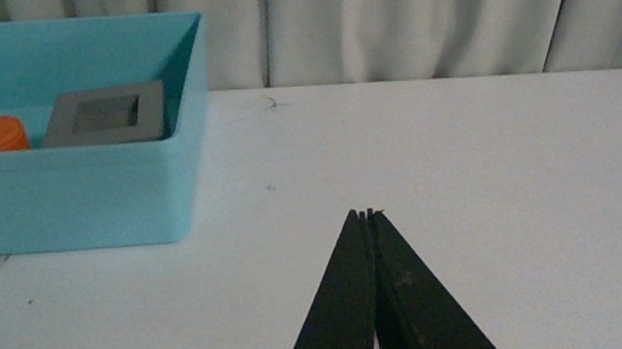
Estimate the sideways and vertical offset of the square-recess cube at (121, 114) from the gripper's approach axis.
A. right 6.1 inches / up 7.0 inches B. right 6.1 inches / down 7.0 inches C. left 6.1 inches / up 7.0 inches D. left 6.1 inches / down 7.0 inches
D.
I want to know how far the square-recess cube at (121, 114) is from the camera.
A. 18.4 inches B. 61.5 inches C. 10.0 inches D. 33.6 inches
A.
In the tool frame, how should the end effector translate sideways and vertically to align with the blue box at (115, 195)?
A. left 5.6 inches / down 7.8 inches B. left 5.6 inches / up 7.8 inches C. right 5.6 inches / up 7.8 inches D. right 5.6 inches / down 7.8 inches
A.
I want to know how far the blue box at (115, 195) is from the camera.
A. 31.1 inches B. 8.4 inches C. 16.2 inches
C.
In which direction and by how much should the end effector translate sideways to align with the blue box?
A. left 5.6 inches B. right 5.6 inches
A.
